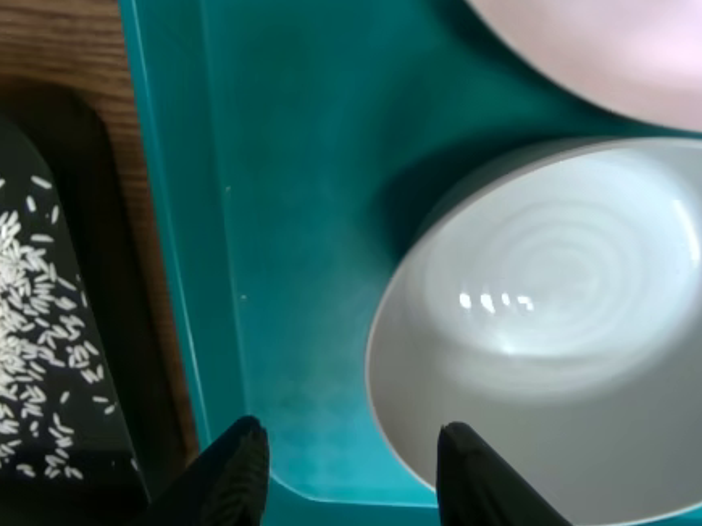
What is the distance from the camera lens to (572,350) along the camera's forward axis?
18.2cm

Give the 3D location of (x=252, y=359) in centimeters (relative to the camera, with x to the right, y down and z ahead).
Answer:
(-3.6, 3.5, 19.5)

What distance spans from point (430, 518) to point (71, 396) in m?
0.156

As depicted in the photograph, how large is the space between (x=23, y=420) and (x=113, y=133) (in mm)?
136

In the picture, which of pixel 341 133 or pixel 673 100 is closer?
pixel 673 100

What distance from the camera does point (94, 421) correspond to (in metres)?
0.215

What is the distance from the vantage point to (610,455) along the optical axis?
0.167 m

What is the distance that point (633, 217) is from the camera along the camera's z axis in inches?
6.15

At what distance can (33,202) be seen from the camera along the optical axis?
17.1cm

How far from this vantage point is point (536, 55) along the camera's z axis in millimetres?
121

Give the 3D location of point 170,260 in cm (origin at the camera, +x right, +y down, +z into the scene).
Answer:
(-5.6, -0.1, 16.2)

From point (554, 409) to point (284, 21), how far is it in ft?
0.499

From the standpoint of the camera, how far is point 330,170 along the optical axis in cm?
15.9

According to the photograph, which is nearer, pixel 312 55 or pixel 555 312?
pixel 312 55

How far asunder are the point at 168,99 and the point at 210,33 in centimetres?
2.2

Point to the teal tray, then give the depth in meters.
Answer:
(275, 210), 0.167 meters

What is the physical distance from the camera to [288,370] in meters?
0.196

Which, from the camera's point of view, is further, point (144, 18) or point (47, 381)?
point (47, 381)
